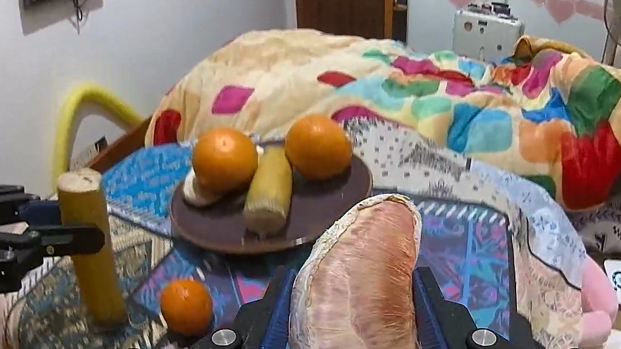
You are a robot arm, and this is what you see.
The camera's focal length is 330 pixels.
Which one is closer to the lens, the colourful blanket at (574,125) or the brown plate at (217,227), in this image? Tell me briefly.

Closer: the brown plate

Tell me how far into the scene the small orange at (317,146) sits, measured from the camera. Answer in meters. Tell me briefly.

Its depth is about 0.291 meters.

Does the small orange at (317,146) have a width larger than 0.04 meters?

Yes

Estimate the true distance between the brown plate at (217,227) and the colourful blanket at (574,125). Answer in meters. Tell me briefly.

Around 0.634 meters.

